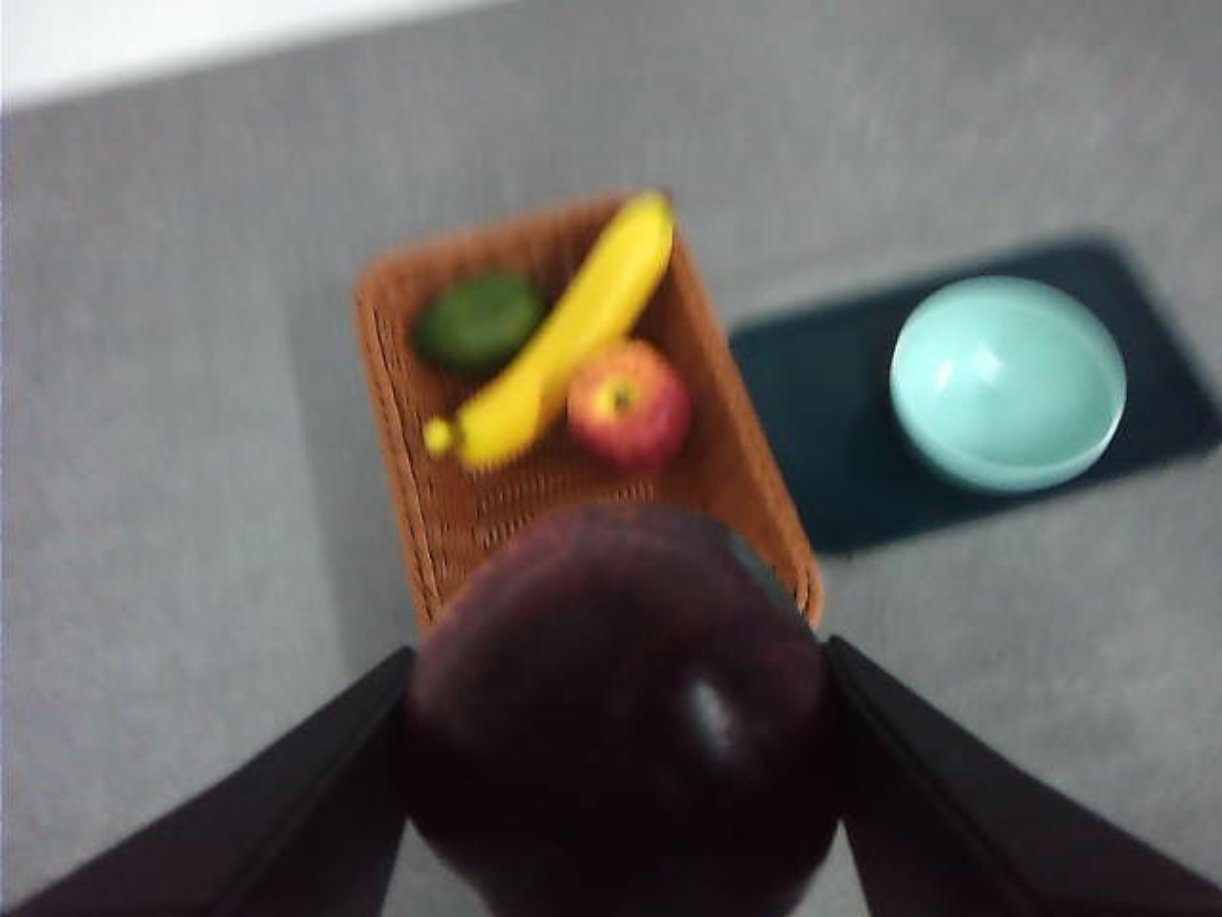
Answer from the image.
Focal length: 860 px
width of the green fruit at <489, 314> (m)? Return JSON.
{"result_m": 0.069}
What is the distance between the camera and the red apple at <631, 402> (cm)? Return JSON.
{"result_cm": 45.5}
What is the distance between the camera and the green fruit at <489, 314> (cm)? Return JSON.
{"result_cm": 49.7}
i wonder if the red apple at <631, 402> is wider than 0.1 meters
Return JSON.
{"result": false}
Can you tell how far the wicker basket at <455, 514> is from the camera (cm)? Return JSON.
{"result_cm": 48.6}
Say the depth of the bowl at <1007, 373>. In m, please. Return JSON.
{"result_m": 0.525}
